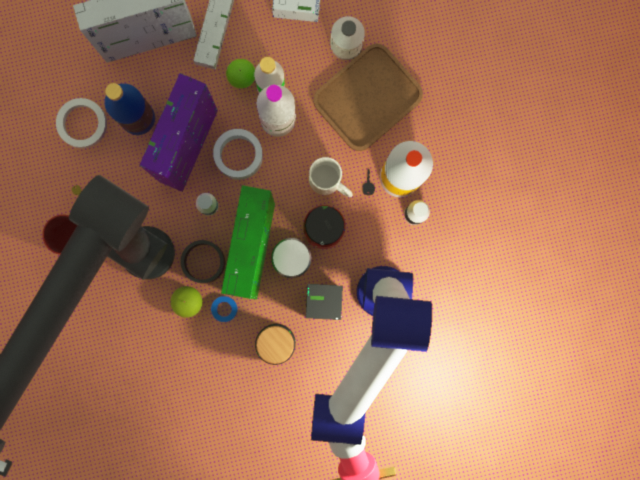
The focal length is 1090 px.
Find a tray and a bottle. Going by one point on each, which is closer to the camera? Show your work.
Tray: pixel (368, 97), depth: about 237.3 cm
Bottle: pixel (276, 110), depth: about 214.4 cm
Depths: 214.4 < 237.3
Closer: bottle
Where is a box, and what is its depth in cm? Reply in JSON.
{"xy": [180, 133], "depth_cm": 207.4}
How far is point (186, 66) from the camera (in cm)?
237.4
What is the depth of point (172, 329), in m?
2.341
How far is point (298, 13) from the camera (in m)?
2.329
